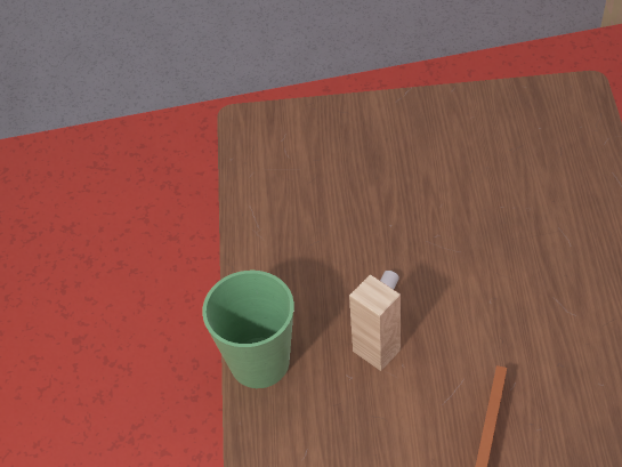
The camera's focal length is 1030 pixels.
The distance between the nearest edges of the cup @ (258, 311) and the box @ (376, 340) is 4.4 cm.
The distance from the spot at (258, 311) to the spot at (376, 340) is 10.5 cm.
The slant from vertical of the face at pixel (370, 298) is 90 degrees.
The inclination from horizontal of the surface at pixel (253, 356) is 83 degrees.
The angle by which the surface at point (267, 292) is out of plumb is 8 degrees.
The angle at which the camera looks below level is 53 degrees.
